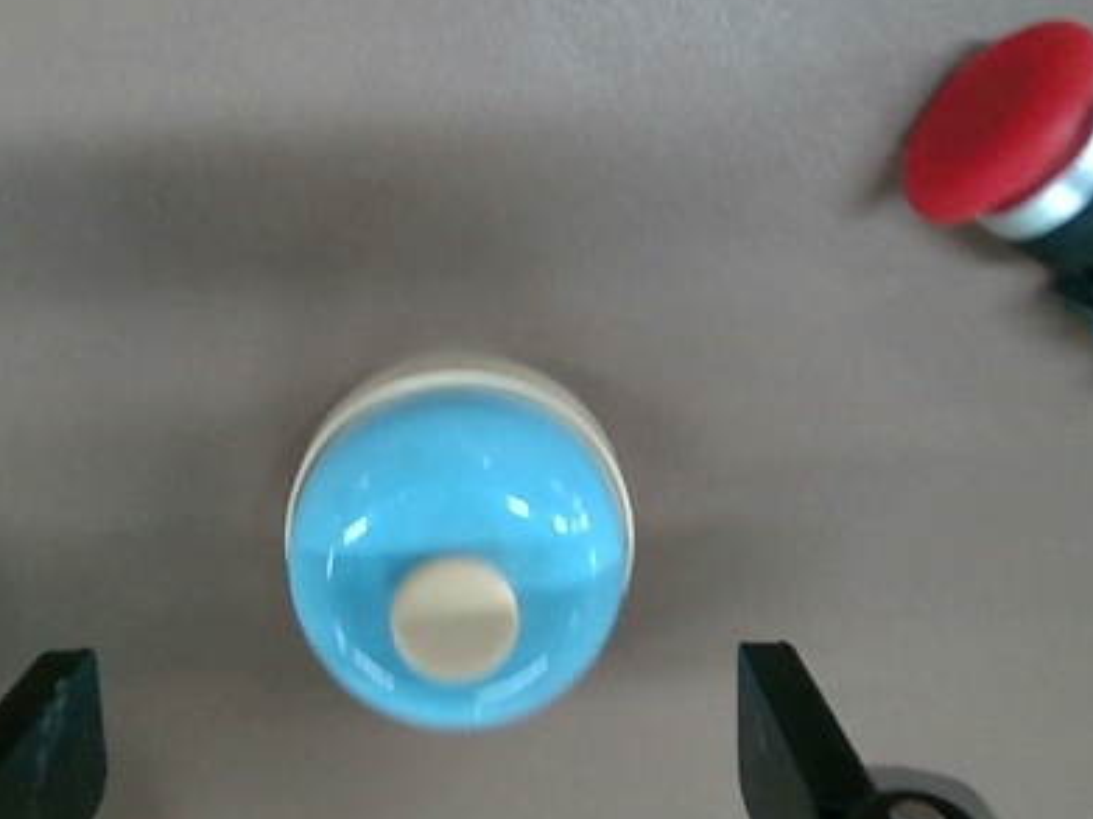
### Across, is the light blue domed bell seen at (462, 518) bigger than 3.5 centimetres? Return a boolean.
True

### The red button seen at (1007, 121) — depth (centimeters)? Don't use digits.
Sixteen centimetres

